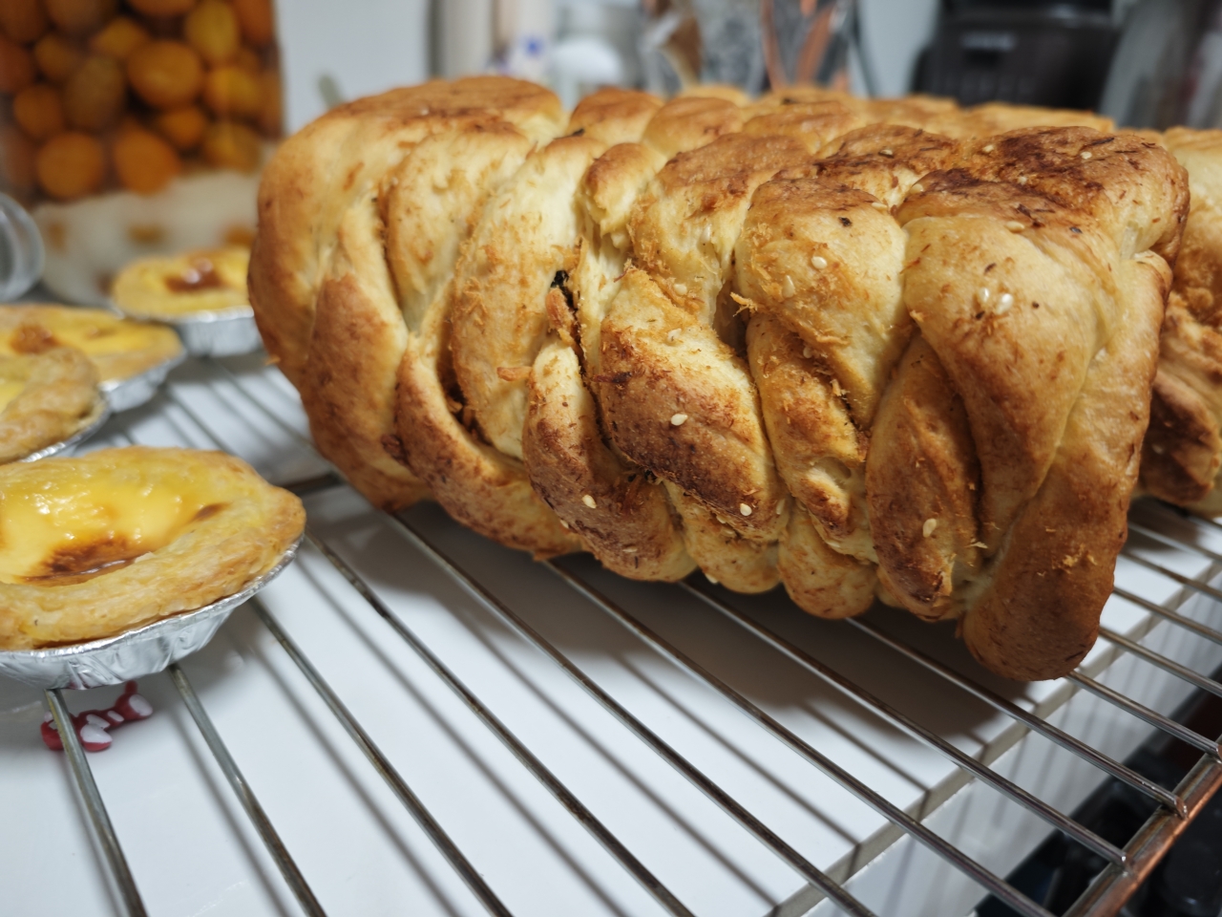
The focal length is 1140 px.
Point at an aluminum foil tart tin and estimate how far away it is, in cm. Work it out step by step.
Location: (213, 330)
Endpoints: (118, 310), (262, 339)
Span in pixels = √((262 − 118)² + (339 − 310)²) = 147 px
Actual span ≈ 5.6 cm
Depth = focal length × actual span ÷ span in pixels = 1140 × 5.6 ÷ 147 = 43.4 cm
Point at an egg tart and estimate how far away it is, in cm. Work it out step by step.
Location: (183, 284)
Endpoints: (112, 295), (244, 276)
Span in pixels = √((244 − 112)² + (295 − 276)²) = 133 px
Actual span ≈ 5.4 cm
Depth = focal length × actual span ÷ span in pixels = 1140 × 5.4 ÷ 133 = 46.3 cm
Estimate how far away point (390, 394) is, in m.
0.319
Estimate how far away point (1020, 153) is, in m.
0.276
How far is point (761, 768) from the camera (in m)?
0.283
